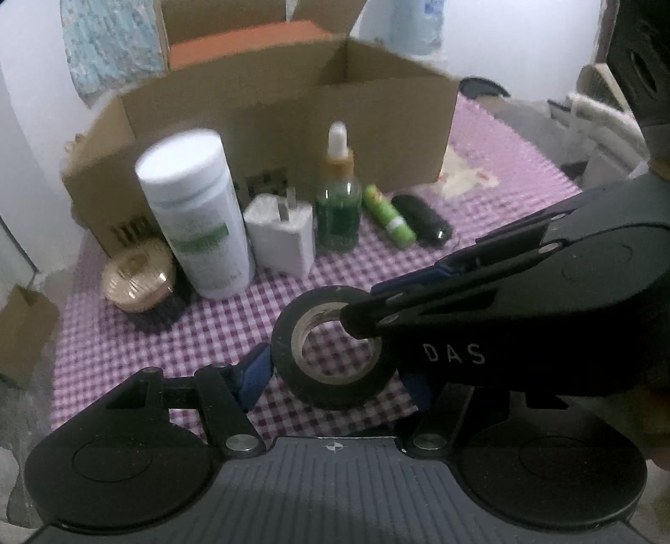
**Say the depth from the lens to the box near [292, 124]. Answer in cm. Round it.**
Around 19 cm.

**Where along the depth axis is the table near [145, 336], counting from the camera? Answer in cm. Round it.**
Around 19 cm.

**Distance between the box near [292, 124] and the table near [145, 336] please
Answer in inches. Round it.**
Around 7 in.

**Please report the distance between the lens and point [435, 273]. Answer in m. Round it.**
Around 0.14 m.

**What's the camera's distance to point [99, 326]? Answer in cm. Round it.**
Around 19 cm.

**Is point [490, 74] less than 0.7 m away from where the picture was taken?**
No.

